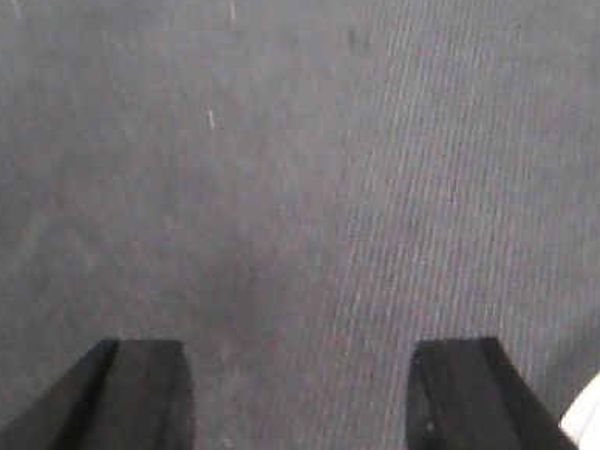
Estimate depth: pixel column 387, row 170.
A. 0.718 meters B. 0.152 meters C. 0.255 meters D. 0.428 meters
C
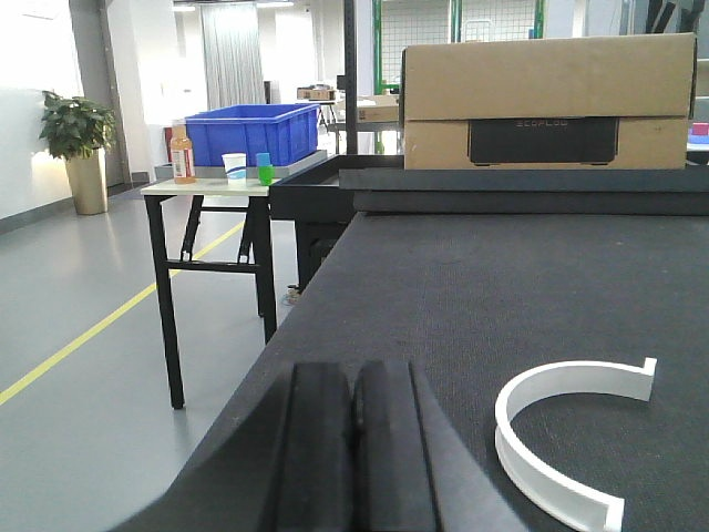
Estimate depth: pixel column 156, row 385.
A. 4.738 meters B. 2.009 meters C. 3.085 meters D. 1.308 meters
B
